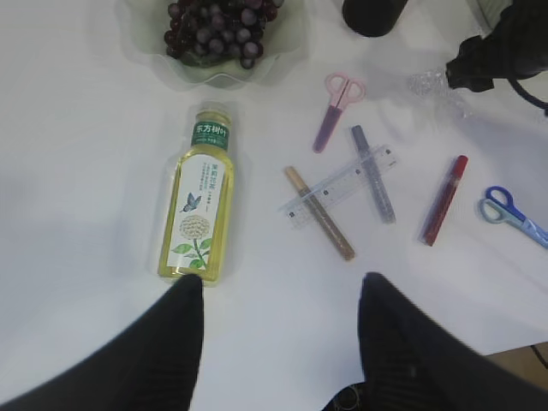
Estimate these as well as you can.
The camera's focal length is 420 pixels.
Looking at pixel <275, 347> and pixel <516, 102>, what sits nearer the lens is pixel <275, 347>.
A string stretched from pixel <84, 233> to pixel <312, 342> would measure 27.1 cm.
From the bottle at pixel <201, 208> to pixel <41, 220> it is 18.2 cm.
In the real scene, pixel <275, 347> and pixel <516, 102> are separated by 46.5 cm, point to point.
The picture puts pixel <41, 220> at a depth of 45.5 cm.
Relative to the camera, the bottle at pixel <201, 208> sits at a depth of 41.7 cm.
